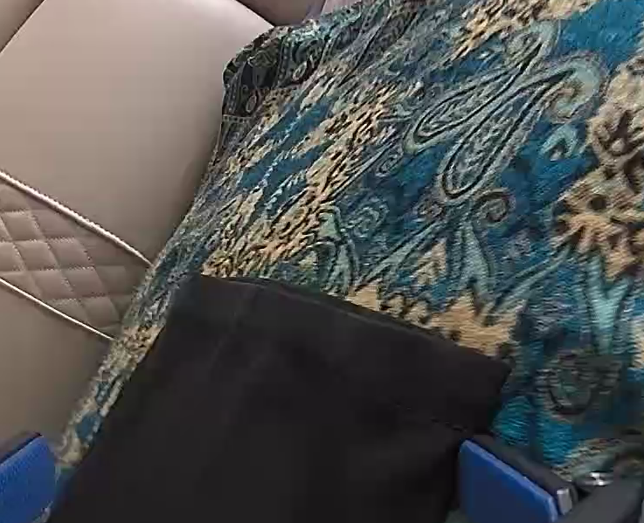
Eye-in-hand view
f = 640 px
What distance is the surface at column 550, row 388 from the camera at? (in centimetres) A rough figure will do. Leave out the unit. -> 15
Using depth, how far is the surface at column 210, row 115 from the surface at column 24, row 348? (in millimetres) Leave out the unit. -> 272
